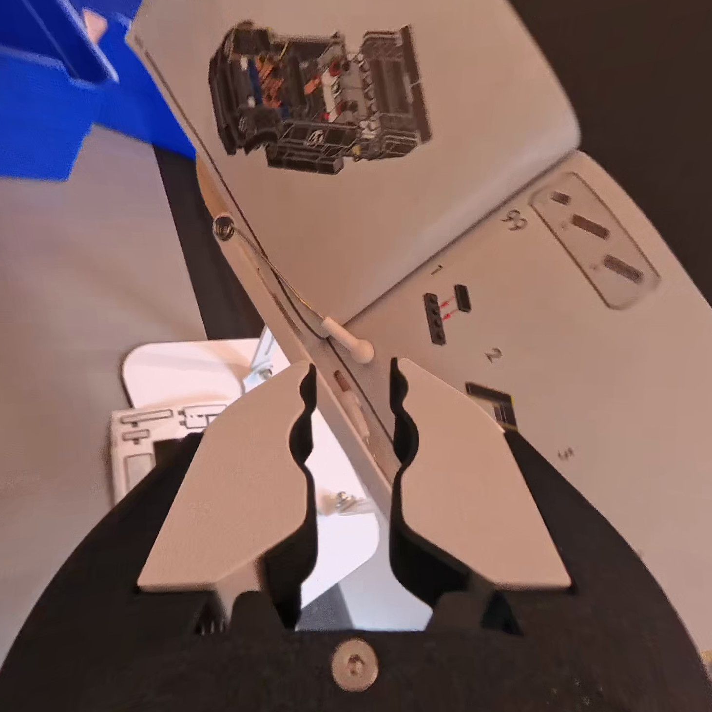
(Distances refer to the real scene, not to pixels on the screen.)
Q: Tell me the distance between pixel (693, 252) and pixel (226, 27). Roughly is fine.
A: 20 centimeters
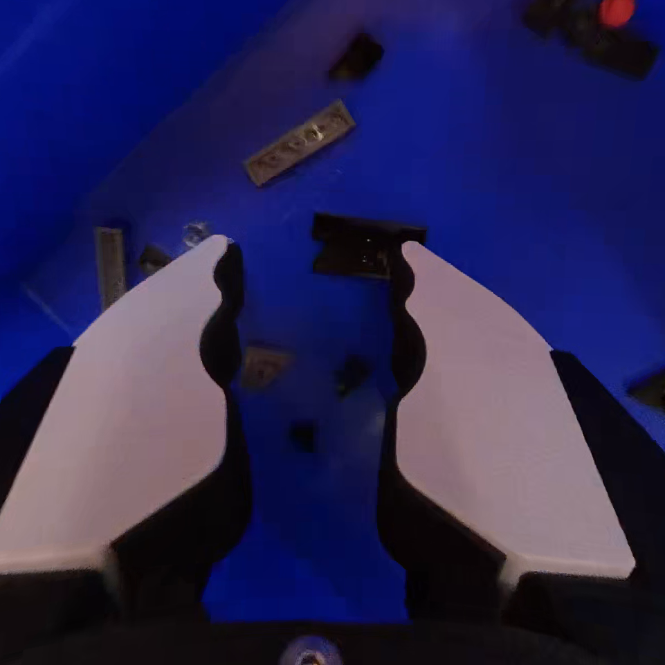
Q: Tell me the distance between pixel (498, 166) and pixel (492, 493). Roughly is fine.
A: 10 centimeters
